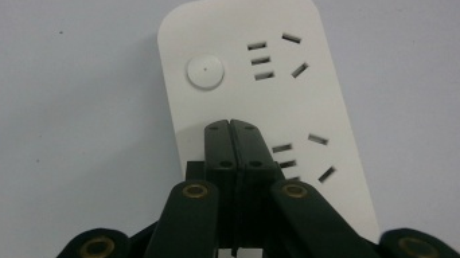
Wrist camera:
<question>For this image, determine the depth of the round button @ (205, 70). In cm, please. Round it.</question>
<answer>12 centimetres</answer>
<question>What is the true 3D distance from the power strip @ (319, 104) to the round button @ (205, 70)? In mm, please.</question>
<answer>47 millimetres</answer>
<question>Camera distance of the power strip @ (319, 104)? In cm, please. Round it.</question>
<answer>11 centimetres</answer>
